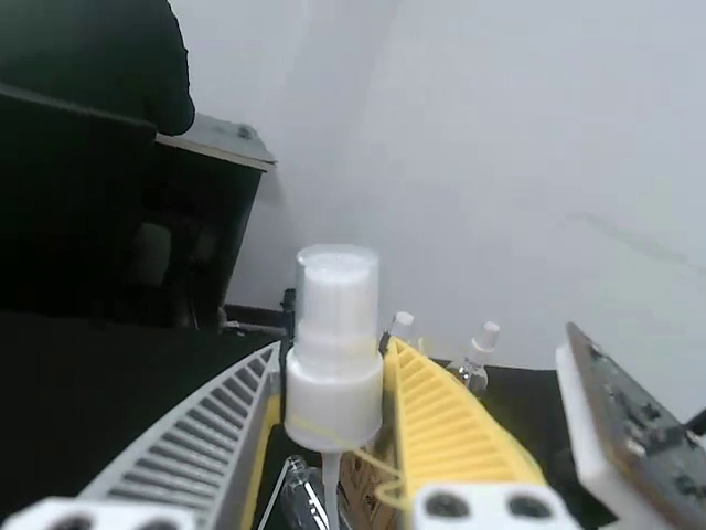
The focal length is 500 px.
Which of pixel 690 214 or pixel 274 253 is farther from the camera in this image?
pixel 274 253

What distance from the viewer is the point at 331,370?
0.116m

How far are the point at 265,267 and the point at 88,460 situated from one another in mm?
992

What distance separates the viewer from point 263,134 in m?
1.209

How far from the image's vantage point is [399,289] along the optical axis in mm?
1161

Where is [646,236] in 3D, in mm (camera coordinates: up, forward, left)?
(30, 727, -443)

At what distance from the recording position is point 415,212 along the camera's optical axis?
3.555 feet

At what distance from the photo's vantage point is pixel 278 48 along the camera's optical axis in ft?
3.704

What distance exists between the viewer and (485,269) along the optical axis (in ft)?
3.154

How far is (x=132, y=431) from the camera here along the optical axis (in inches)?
16.42

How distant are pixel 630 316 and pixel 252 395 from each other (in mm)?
789

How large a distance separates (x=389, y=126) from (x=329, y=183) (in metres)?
0.212

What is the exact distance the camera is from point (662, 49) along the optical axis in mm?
696

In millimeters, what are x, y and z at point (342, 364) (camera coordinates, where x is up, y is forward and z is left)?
(-25, 116, -1)

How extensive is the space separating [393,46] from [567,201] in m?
0.480

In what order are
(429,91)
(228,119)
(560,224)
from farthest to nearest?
(228,119) → (429,91) → (560,224)

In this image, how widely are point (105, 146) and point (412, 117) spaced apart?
613 mm

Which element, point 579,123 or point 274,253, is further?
point 274,253

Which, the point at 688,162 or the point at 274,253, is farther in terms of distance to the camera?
the point at 274,253

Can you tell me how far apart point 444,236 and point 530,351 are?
28.3 centimetres

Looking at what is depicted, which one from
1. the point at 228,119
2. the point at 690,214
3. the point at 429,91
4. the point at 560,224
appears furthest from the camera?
the point at 228,119

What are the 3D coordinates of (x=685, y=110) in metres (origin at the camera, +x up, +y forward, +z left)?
(0.198, 0.681, -0.470)

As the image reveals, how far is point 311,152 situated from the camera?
1204mm
